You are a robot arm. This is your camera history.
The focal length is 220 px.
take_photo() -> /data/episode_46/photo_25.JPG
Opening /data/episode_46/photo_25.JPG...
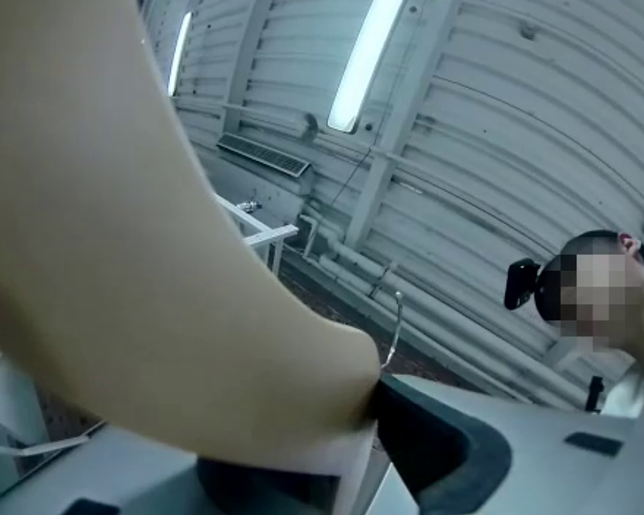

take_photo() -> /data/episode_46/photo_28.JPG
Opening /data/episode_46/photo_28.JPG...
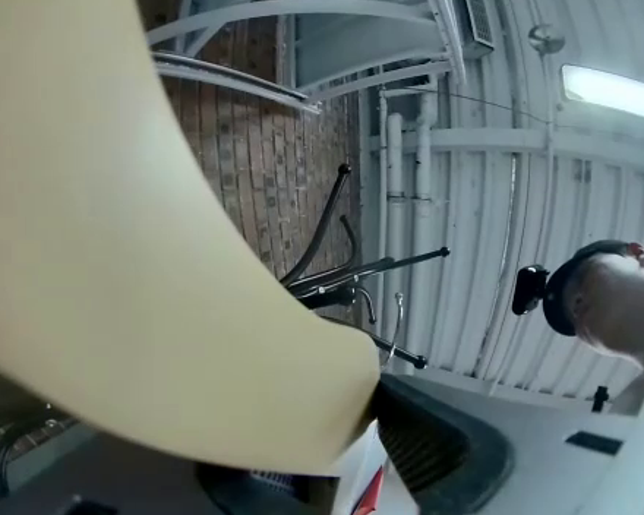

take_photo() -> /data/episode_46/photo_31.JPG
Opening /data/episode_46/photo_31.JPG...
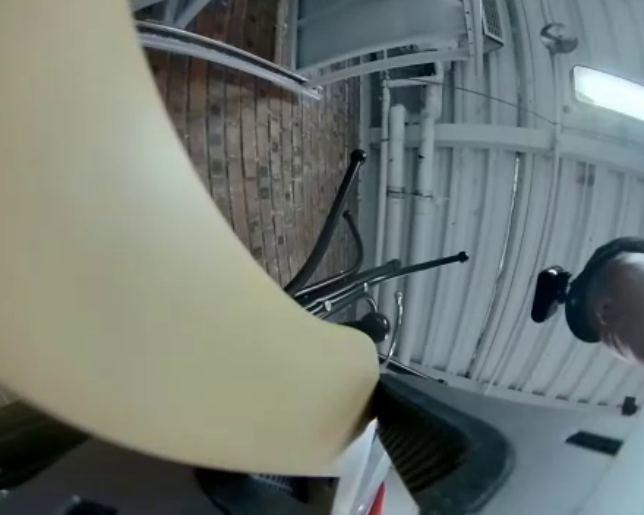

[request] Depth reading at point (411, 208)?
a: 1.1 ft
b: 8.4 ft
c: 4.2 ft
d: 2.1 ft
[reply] c
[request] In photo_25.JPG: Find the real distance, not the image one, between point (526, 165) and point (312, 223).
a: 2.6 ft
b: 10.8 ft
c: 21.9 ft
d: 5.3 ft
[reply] d
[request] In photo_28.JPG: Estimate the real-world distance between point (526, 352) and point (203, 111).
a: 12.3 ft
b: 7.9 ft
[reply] b
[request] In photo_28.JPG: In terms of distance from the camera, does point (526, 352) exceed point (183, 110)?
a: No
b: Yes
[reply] b
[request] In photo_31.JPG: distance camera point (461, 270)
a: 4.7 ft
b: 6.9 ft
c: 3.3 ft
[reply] a
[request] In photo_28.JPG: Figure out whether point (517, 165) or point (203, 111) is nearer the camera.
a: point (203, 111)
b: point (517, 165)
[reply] a
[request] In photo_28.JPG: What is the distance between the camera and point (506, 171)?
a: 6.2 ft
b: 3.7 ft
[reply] b
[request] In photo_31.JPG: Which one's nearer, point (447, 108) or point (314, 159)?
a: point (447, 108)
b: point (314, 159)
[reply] b
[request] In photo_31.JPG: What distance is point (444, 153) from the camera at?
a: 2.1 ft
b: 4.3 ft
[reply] b
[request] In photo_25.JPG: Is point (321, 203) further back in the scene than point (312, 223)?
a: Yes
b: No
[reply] a
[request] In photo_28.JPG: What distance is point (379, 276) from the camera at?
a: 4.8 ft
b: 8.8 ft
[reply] a
